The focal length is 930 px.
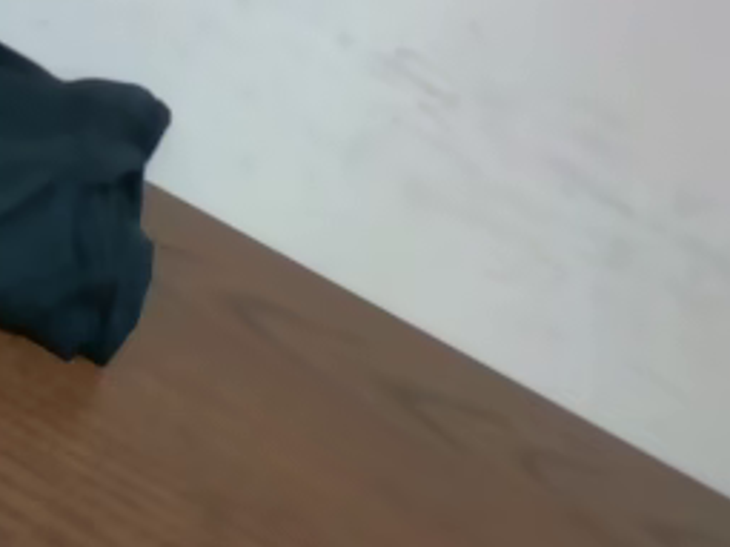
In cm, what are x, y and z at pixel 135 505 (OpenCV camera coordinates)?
(-8.9, 9.0, 35.0)

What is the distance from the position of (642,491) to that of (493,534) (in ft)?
0.656

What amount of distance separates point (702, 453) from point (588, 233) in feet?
0.663

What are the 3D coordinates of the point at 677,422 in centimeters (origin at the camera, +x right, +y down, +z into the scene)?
(21.8, 10.8, 70.9)

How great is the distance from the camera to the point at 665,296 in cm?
66.7

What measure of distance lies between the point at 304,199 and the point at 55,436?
0.301 metres

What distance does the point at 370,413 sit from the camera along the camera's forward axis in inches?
20.53

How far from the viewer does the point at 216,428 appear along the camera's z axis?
0.425 meters

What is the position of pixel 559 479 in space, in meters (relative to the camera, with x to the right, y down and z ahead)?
(0.116, 0.127, 0.592)

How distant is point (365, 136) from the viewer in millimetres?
607

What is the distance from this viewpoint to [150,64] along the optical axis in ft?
1.893

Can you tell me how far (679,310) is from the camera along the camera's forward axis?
0.673m

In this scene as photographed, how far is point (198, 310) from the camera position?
50.3 cm

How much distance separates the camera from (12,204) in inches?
15.16

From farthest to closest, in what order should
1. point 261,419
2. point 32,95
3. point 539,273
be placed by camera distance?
point 539,273 > point 32,95 > point 261,419

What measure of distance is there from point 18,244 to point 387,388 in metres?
0.255

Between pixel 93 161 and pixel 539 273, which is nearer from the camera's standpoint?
pixel 93 161

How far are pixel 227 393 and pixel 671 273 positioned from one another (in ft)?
1.117

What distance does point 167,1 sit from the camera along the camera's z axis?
56.3cm

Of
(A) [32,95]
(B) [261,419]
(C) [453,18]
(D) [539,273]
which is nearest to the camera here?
(B) [261,419]

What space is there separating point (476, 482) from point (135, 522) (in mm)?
240

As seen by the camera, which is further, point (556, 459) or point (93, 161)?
point (556, 459)

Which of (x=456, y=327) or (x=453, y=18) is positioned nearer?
(x=453, y=18)
